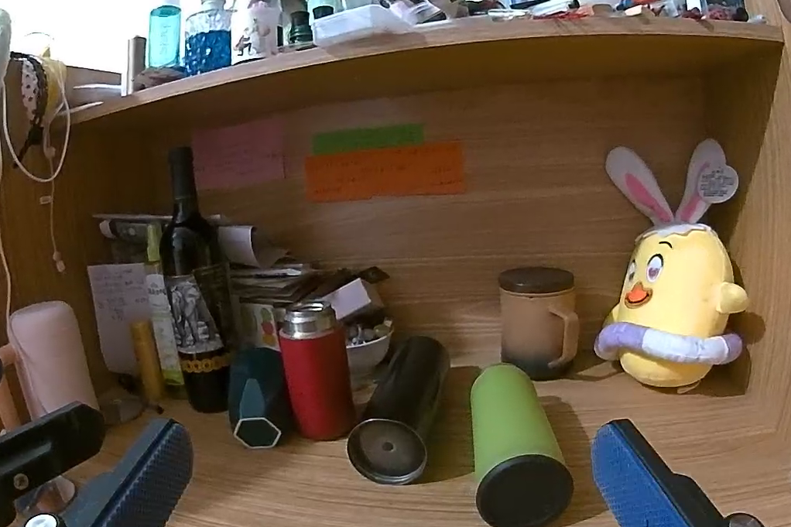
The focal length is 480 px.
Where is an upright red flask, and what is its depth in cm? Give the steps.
Location: (316, 370)
Opposite edges: (307, 304), (326, 440)
Size in the image = sqrt((326 - 307)^2 + (440 - 304)^2) = 137 px
True size: about 13.2 cm
Depth = focal length * true size / size in the image = 480 * 13.2 / 137 = 46.2 cm
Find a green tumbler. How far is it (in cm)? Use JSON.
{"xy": [511, 436], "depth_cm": 31.5}
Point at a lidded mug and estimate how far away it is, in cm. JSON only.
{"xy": [536, 323], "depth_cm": 50.3}
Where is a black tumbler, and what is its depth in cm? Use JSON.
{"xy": [403, 408], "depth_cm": 37.9}
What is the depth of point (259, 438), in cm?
42.6
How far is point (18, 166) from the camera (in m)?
0.407
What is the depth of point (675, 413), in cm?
40.9
